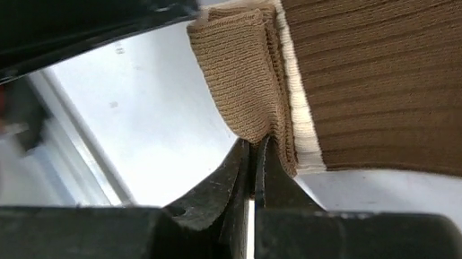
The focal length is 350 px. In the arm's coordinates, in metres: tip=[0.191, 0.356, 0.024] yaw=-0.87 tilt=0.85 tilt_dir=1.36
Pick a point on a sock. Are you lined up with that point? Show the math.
Sock: at (414, 45)
Spot straight below the gripper: (272, 138)
Gap right in the image ≈ 0.058 m
Gap up in the image ≈ 0.044 m
Image right, in the arm's axes = (cos(yaw), sin(yaw)) = (cos(-0.87), sin(-0.87)) = (0.645, -0.764)
Image up, in the arm's axes = (-sin(yaw), cos(yaw)) = (0.764, 0.645)
Move = gap right × image right + gap up × image up = 0.058 × (0.645, -0.764) + 0.044 × (0.764, 0.645) = (0.071, -0.016) m
New position = tip + move = (0.191, 0.356) + (0.071, -0.016) = (0.262, 0.340) m
Distance to move = √(0.071² + (-0.016)²) = 0.073 m
Lined up (within 0.02 m)? 0.073 ≥ 0.02, so no
